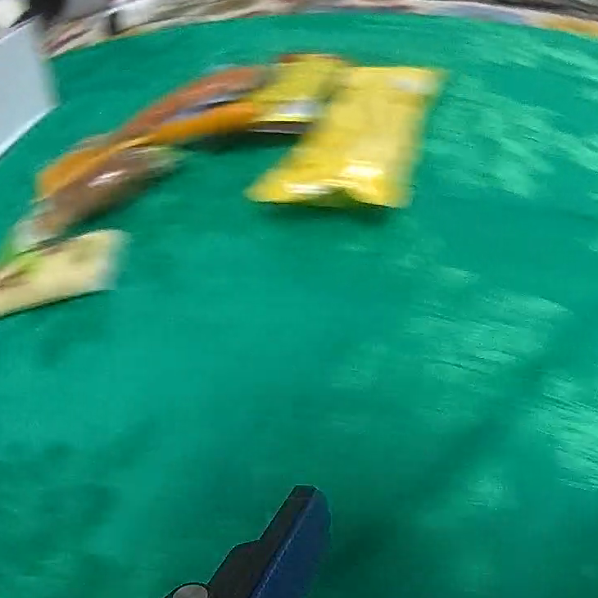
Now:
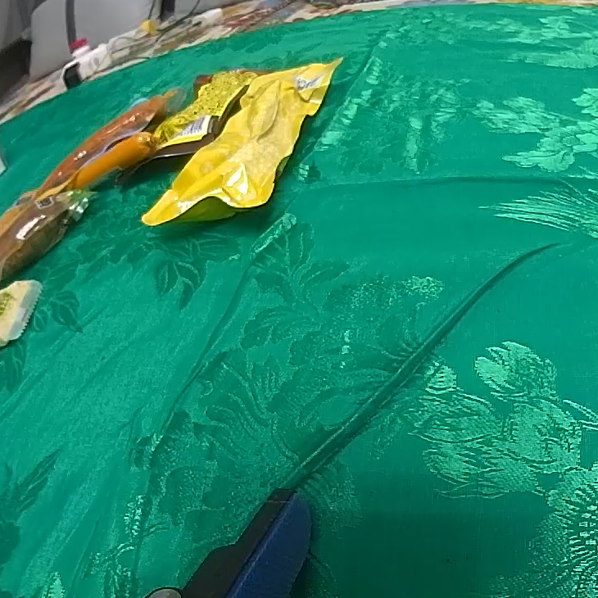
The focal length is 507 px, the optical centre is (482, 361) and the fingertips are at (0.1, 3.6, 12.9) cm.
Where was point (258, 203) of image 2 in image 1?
[387, 204]
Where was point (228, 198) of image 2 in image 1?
[357, 192]
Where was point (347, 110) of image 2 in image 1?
[449, 122]
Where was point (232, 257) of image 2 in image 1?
[349, 248]
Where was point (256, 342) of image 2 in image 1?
[360, 335]
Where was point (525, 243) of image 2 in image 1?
out of view
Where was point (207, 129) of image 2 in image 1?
[309, 112]
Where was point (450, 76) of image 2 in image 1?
[538, 105]
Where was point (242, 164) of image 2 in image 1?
[364, 159]
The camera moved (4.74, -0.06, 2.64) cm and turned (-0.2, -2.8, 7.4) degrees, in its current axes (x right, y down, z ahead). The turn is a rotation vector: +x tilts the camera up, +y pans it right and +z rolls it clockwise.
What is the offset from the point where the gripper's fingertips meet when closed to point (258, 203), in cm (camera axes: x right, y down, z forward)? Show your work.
Match in image 1: (387, 204)
Lens distortion: too large to triangulate
Depth ≈ 17.7 cm
Right of the camera ≈ -8.7 cm
Down from the camera ≈ -6.2 cm
Offset = (right, down, depth) − fingertips = (-8.7, -6.2, 17.7) − (0.1, 3.6, 12.9) = (-8.8, -9.8, 4.8) cm
Between the fingers? no
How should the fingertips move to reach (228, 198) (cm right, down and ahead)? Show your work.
Match in image 1: (357, 192)
Lens distortion: too large to triangulate
Depth ≈ 17.4 cm
Right of the camera ≈ -10.0 cm
Down from the camera ≈ -6.4 cm
Offset = (right, down, depth) − fingertips = (-10.0, -6.4, 17.4) − (0.1, 3.6, 12.9) = (-10.1, -10.0, 4.5) cm
Between the fingers? no
